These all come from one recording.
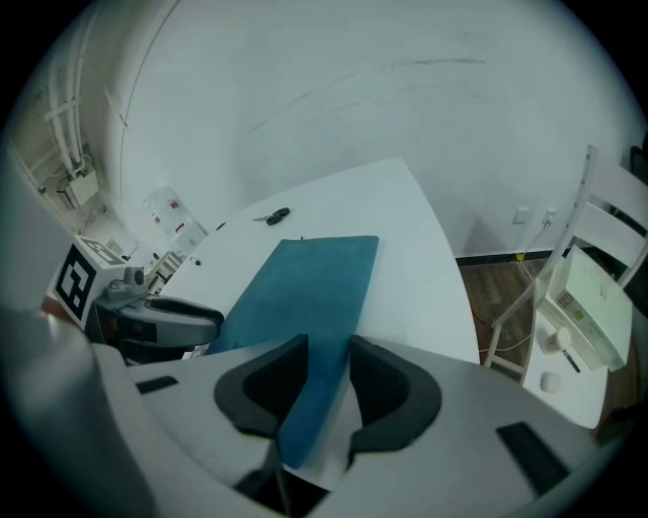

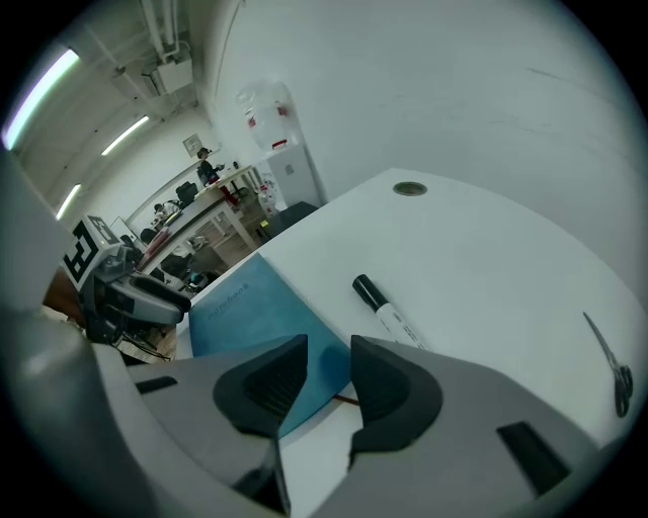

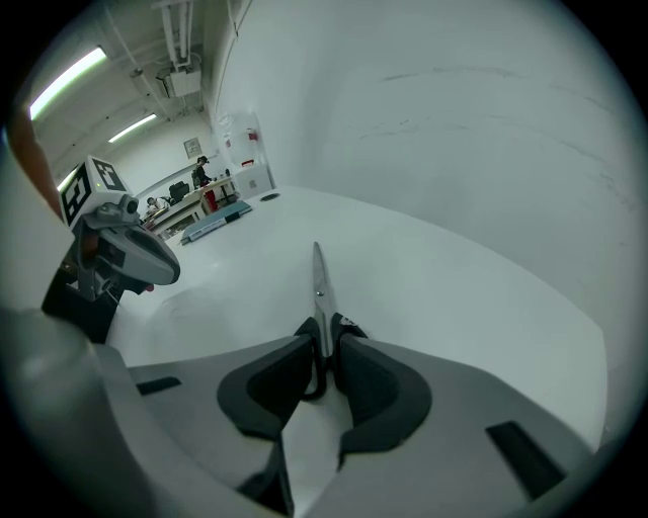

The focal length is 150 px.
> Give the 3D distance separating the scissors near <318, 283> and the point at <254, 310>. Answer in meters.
Approximately 0.070 meters
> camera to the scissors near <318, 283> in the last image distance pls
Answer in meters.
Approximately 0.155 meters
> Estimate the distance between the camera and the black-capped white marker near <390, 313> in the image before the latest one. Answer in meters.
Approximately 0.118 meters
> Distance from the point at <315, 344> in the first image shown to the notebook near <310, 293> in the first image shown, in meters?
Approximately 0.046 meters
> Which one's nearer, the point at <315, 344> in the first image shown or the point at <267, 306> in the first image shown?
The point at <315, 344> in the first image shown
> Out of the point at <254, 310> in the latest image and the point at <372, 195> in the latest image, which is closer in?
The point at <254, 310> in the latest image
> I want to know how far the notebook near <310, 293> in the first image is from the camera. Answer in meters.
Approximately 0.144 meters
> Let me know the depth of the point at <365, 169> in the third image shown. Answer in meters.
Approximately 0.480 meters
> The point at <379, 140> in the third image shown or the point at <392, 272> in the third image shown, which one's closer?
The point at <392, 272> in the third image shown
